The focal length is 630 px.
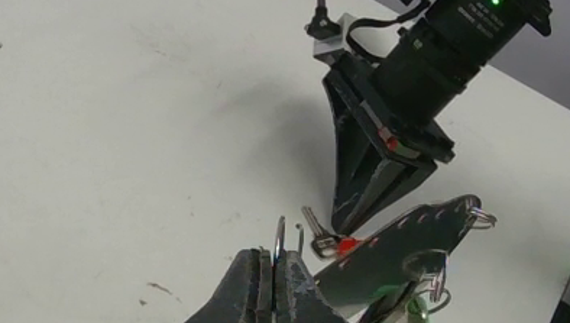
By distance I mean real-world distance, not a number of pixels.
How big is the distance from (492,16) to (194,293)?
26.1 cm

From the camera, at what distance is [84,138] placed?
0.488m

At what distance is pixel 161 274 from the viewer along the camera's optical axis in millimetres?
416

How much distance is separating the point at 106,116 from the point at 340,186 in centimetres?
20.0

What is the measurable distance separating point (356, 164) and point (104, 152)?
7.57 inches

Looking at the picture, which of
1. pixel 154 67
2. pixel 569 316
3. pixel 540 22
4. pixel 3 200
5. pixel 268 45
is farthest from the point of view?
pixel 268 45

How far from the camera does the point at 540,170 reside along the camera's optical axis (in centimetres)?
59.7

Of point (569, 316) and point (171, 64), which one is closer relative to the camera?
point (569, 316)

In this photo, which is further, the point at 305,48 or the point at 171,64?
the point at 305,48

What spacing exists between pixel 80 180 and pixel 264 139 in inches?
6.18

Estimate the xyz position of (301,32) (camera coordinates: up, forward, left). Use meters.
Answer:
(0.135, 0.669, -0.017)

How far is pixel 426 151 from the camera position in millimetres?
441

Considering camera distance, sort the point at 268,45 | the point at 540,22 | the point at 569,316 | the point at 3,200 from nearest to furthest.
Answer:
1. the point at 540,22
2. the point at 3,200
3. the point at 569,316
4. the point at 268,45

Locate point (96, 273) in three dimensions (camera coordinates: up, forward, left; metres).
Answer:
(-0.073, 0.406, 0.123)

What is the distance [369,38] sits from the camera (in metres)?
0.530

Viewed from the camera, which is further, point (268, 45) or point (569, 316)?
point (268, 45)

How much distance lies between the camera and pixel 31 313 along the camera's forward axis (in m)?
0.374

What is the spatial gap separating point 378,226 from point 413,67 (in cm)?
13.5

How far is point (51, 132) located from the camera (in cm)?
48.5

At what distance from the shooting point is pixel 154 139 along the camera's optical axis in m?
0.506

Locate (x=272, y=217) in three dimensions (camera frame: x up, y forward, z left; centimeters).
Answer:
(-4.3, 47.7, 0.9)

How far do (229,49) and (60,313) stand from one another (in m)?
0.324

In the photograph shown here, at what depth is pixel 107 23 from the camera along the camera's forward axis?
0.602 m
